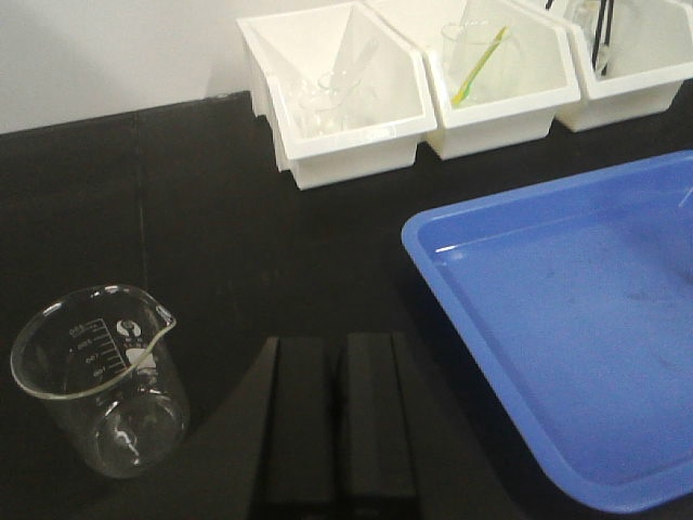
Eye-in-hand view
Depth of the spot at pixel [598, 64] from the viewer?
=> 67.8 cm
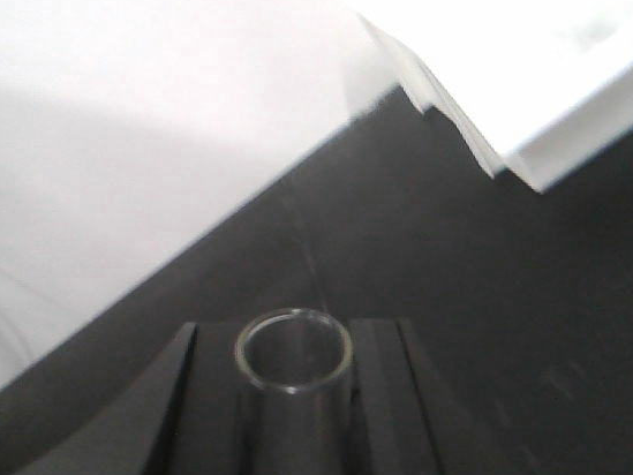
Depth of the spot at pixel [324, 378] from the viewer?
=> 9.3 cm
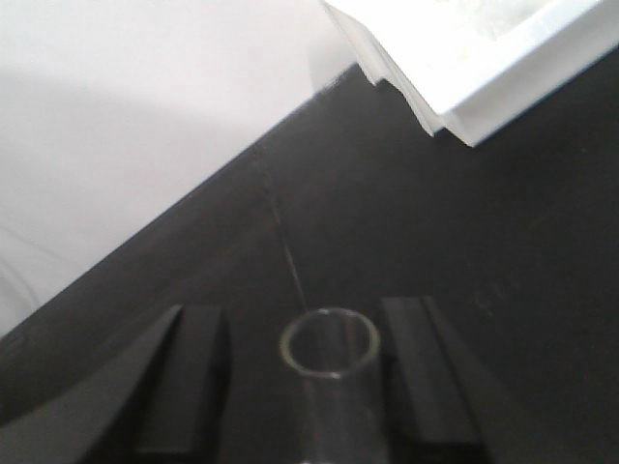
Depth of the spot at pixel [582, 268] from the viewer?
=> 24.4 cm
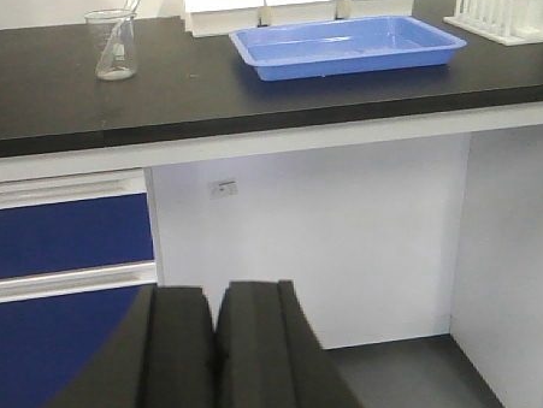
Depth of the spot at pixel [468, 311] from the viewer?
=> 136.9 cm
